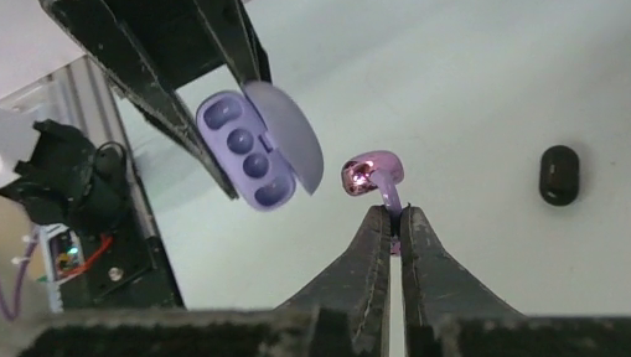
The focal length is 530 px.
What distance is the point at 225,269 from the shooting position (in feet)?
1.963

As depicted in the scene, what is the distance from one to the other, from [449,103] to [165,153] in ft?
1.191

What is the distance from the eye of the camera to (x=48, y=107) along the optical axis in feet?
2.712

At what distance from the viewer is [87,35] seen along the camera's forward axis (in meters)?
0.242

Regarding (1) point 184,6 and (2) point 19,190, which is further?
(2) point 19,190

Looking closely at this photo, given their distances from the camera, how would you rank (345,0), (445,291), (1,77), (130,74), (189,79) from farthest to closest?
(1,77), (345,0), (189,79), (130,74), (445,291)

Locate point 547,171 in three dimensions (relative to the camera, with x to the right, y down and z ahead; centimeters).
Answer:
(23.2, -0.6, 50.6)

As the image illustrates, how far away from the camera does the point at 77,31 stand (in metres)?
0.239

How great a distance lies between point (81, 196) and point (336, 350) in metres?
0.605

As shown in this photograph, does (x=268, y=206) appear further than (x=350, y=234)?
No

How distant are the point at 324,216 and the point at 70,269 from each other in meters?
0.301

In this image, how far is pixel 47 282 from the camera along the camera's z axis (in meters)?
0.665

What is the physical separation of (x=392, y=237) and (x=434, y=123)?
500 mm

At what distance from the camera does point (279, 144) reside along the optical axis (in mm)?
251

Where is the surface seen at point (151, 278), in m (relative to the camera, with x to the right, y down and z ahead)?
(-0.173, 0.107, 0.617)

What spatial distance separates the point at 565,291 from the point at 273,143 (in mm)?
344

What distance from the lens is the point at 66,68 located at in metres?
0.863

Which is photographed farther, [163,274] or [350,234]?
[163,274]

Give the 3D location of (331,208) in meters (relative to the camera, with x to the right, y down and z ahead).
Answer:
(0.020, 0.033, 0.592)

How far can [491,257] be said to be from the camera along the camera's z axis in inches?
19.93

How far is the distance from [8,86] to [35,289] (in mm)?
362

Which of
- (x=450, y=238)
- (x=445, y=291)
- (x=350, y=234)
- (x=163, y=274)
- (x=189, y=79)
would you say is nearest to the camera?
(x=445, y=291)

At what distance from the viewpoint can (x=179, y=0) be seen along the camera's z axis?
0.269 m
